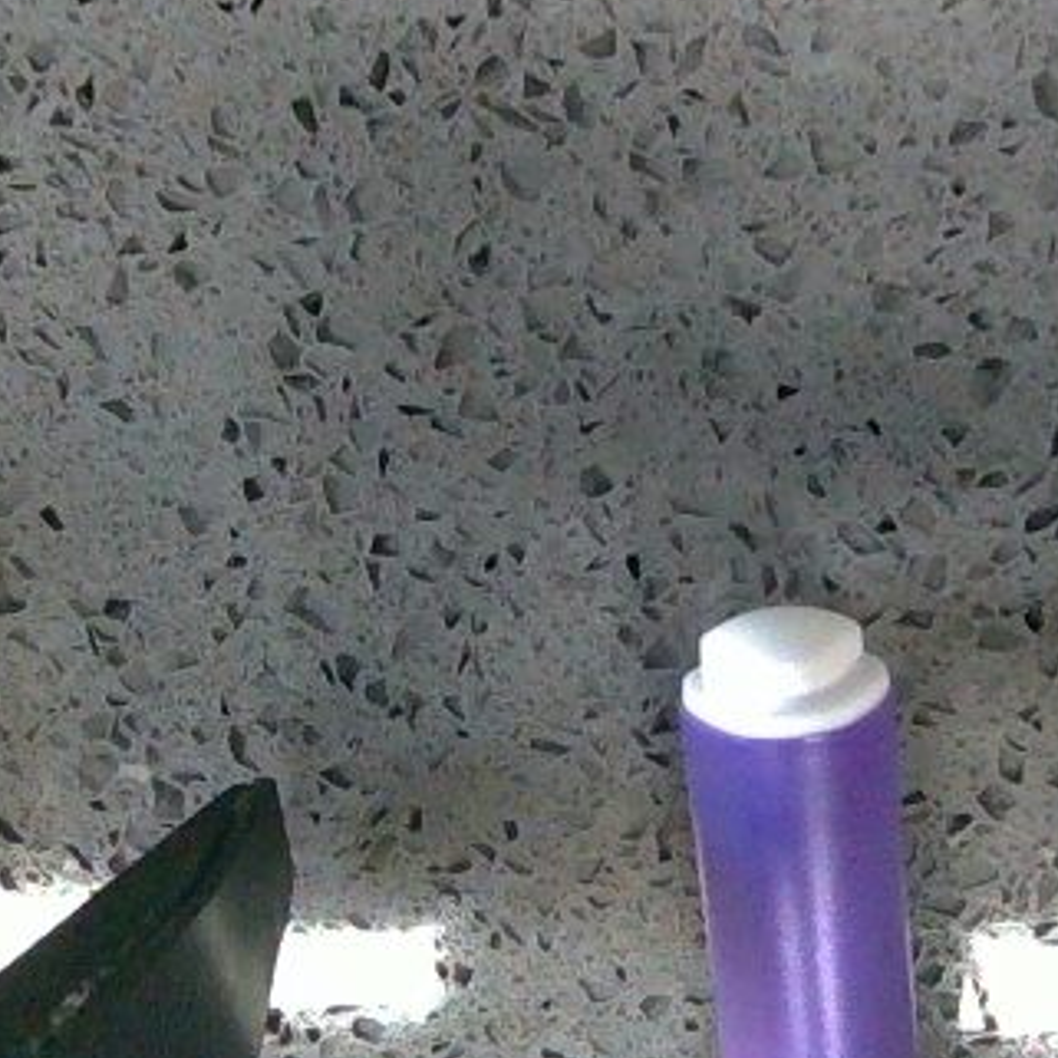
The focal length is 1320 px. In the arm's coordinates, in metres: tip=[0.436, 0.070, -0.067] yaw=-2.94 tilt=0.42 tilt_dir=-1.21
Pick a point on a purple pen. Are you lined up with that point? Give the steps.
Purple pen: pixel (786, 706)
Where the gripper would land: (787, 822)
Gap right in the image ≈ -0.001 m
Gap up in the image ≈ 0.011 m
Image right, in the arm's axes = (cos(yaw), sin(yaw)) = (cos(-2.94), sin(-2.94)) = (-0.980, -0.200)
Image up, in the arm's axes = (-sin(yaw), cos(yaw)) = (0.200, -0.980)
Move = gap right × image right + gap up × image up = -0.001 × (-0.980, -0.200) + 0.011 × (0.200, -0.980) = (0.003, -0.011) m
New position = tip + move = (0.436, 0.070) + (0.003, -0.011) = (0.439, 0.059) m
Distance to move = √(0.003² + (-0.011)²) = 0.011 m
Lined up (within 0.02 m)? 0.011 < 0.02, so yes
